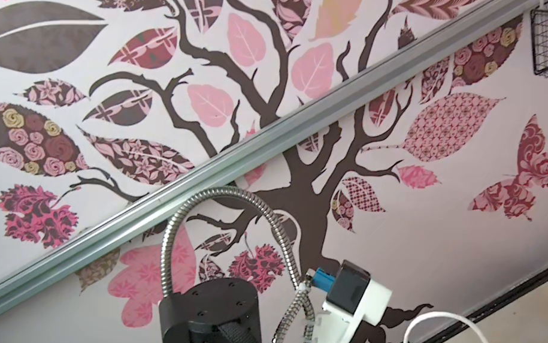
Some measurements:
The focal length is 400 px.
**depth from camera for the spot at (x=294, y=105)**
about 552 millimeters

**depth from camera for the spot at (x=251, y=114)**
about 551 millimeters

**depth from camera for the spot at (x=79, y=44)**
about 509 millimeters

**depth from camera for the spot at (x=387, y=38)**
about 532 millimeters

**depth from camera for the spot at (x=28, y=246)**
about 585 millimeters

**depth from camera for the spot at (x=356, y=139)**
about 577 millimeters

